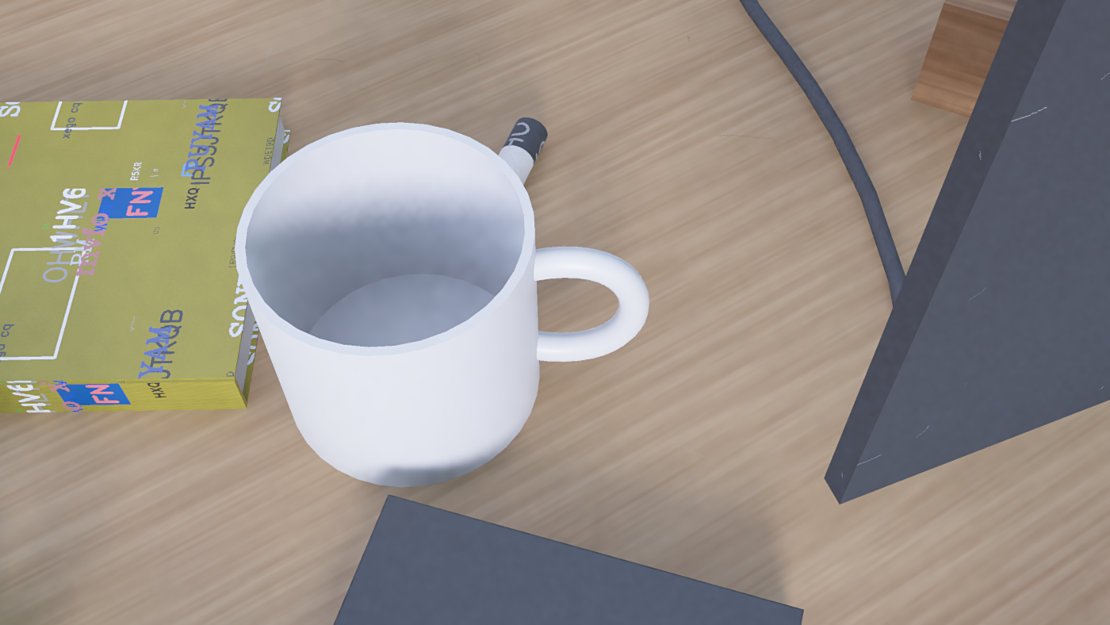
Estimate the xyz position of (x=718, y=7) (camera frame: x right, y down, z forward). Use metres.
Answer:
(0.075, -0.140, 0.528)

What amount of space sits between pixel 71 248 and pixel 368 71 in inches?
5.91

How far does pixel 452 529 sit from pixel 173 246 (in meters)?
0.16

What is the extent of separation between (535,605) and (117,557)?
0.463ft

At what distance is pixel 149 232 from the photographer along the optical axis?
428mm

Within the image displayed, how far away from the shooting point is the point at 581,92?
497mm

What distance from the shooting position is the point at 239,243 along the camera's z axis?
1.134 ft

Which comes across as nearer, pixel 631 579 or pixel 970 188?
pixel 970 188

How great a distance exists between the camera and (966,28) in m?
0.46

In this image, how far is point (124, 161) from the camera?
0.45 m

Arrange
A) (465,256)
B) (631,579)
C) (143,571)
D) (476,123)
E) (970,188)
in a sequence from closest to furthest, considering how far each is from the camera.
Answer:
(970,188)
(631,579)
(143,571)
(465,256)
(476,123)

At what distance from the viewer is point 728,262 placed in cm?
44.3

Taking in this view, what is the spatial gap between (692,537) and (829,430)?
64 millimetres

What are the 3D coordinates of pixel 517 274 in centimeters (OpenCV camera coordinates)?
(-1.1, -1.1, 33.8)

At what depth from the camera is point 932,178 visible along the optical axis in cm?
46.7

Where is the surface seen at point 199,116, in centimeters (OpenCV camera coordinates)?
(-14.3, -7.9, 46.3)

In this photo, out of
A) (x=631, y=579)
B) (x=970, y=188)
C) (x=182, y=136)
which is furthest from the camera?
(x=182, y=136)

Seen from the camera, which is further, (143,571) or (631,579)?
(143,571)

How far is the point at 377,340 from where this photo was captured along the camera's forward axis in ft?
1.37

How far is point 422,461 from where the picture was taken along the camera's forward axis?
375 millimetres

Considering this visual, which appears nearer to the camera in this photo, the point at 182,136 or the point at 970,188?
the point at 970,188

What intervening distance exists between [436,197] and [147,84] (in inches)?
7.14

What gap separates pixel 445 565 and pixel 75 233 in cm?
19.7
